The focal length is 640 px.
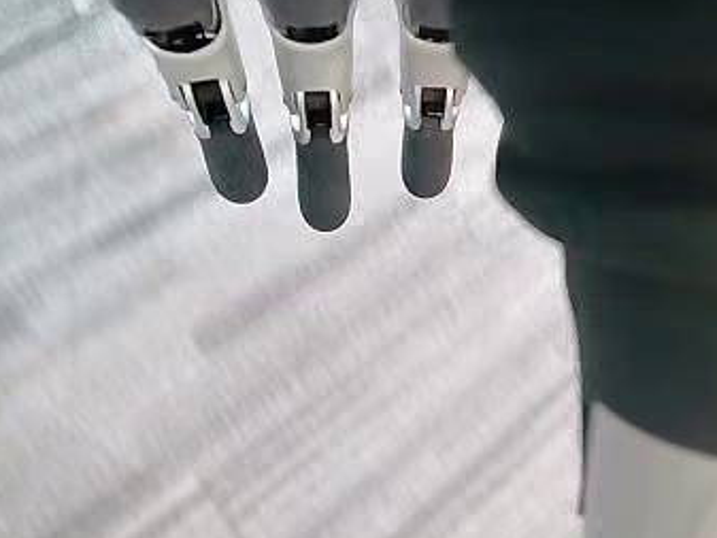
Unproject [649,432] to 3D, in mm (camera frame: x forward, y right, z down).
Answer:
(65, 30, 17)

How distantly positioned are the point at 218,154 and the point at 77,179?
42.9 cm

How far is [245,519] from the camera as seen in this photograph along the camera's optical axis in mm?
580

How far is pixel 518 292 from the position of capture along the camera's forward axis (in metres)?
0.749

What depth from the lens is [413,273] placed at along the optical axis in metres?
0.684

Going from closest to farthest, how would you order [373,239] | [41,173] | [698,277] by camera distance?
[698,277], [41,173], [373,239]

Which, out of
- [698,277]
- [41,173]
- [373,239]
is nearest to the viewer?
[698,277]

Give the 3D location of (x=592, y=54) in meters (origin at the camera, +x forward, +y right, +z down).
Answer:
(0.056, 0.020, -0.018)

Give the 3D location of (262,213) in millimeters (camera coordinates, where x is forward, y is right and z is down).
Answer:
(610, -92, -52)

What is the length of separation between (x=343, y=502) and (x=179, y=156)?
36.9cm

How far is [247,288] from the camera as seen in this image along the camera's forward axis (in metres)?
0.598

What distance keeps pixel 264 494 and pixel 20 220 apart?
322 millimetres

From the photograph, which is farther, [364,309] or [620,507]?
[364,309]

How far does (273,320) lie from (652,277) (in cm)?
56.1

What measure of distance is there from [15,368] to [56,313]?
0.053m

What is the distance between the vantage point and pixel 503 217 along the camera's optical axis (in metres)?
0.744

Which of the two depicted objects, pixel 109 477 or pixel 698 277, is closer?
pixel 698 277

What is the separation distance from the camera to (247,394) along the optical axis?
591 mm

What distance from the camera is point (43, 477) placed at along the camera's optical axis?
50.7 cm

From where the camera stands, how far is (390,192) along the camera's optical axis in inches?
26.61

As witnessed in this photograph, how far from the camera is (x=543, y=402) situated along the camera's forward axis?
759mm

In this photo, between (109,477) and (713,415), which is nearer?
(713,415)
